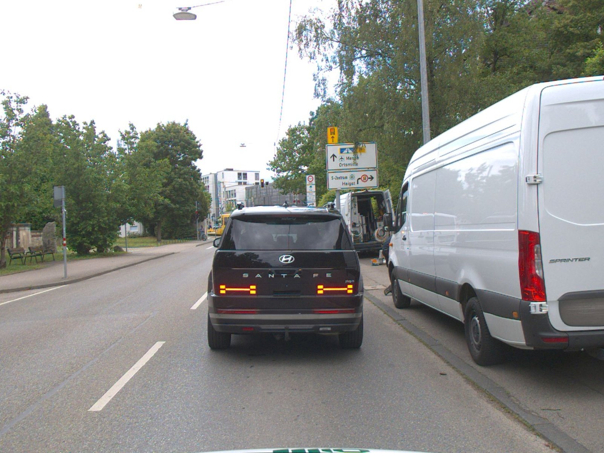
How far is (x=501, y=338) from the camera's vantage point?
20.2 feet

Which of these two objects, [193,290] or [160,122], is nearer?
[193,290]

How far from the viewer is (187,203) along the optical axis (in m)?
60.5

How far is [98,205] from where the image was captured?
114 feet

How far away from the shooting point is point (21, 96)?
72.8 feet

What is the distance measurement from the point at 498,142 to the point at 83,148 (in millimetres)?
28644

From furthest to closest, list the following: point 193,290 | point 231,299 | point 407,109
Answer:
point 407,109, point 193,290, point 231,299

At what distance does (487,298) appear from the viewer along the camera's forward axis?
6251 millimetres

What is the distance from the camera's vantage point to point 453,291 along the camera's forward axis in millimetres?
7384

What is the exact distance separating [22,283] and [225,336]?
13.6 m

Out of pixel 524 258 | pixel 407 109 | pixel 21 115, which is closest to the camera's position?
pixel 524 258

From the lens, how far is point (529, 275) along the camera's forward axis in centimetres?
524

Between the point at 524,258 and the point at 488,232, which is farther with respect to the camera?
the point at 488,232

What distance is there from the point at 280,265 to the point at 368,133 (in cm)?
2055

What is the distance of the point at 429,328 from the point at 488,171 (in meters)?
3.21

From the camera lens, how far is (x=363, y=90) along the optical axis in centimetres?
2283

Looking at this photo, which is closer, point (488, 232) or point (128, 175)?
point (488, 232)

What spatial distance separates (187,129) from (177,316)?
53782mm

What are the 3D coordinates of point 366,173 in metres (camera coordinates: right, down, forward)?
(2.53, -2.01, 24.04)

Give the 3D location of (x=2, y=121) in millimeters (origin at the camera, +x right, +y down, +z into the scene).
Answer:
(-11891, -3969, 23963)

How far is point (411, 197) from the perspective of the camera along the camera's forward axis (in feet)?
31.4

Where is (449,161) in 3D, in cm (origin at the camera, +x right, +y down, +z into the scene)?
(183, -77, 760)

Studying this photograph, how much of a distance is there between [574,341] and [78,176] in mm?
30788
